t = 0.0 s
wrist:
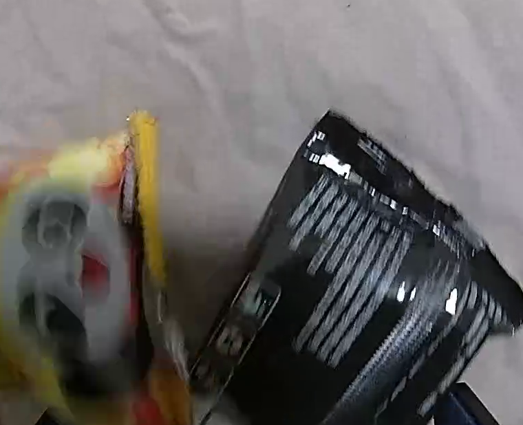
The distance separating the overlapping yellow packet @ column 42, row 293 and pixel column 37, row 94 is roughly 66mm.
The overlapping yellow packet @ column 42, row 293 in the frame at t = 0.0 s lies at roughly 62mm from the camera.
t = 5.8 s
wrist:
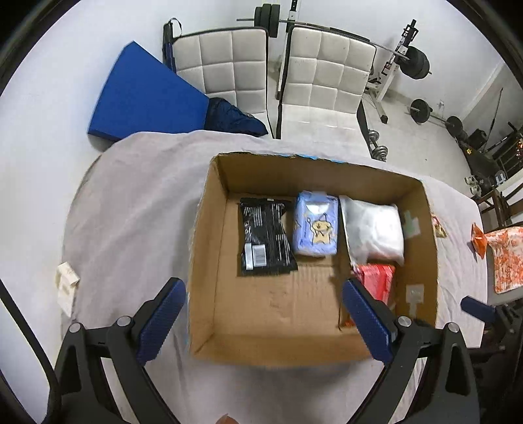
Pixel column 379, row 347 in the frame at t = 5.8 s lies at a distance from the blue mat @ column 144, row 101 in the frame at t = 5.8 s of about 655mm.
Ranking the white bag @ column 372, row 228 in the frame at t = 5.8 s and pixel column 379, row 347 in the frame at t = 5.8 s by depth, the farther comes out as the white bag @ column 372, row 228 in the frame at t = 5.8 s.
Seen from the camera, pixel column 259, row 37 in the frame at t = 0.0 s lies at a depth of 106mm.
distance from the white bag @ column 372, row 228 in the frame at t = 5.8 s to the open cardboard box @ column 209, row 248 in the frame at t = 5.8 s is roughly 242mm
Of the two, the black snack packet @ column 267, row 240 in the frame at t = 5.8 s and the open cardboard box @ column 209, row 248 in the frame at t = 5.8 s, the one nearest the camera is the open cardboard box.
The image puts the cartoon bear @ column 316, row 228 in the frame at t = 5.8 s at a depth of 308mm.
